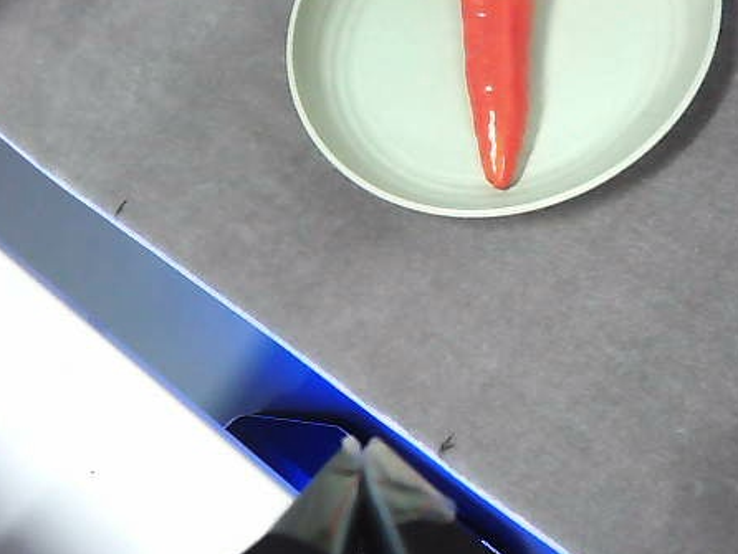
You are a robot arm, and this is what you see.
i need the depth for point (37,495)
Options: 19.5 cm | 69.8 cm | 132.0 cm | 36.9 cm
36.9 cm

From where this photo was taken, how far away is point (283,291)?
Options: 10.7 cm | 19.9 cm | 68.3 cm | 36.9 cm
36.9 cm

Tell me the distance between the camera and point (53,149).
Options: 26.4 cm | 43.0 cm
43.0 cm

Range to point (594,108)?
Options: 35.4 cm | 49.8 cm
35.4 cm

